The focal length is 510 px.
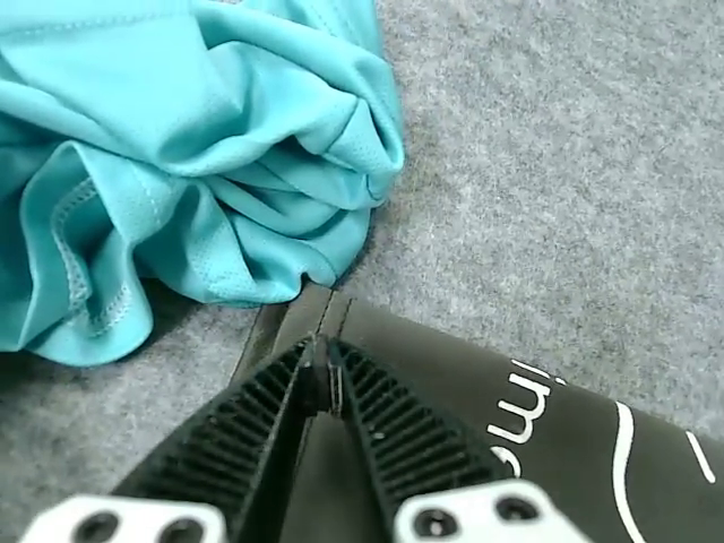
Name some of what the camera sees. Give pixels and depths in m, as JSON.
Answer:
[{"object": "olive shirt", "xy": [543, 441], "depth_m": 0.144}]

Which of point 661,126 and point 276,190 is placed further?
point 661,126

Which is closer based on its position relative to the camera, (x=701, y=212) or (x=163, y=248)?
(x=163, y=248)

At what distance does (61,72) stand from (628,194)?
7.65 inches

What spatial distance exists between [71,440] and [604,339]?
17.6 centimetres

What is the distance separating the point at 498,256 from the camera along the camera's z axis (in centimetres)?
18.5

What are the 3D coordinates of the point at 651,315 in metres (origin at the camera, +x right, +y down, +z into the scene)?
(0.108, 0.018, 0.184)

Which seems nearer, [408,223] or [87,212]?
[87,212]

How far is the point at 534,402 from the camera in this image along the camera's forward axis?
14.6 cm

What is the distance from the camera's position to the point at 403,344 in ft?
0.483

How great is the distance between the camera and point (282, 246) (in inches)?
6.25

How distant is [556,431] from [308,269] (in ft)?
0.278

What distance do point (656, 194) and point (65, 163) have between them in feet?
0.673

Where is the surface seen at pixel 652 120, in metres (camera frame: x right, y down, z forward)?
(0.125, -0.059, 0.212)

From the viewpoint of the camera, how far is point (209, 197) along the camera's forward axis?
148mm

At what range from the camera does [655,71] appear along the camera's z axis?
220mm

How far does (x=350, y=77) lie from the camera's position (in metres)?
0.146

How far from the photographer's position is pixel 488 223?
189 mm
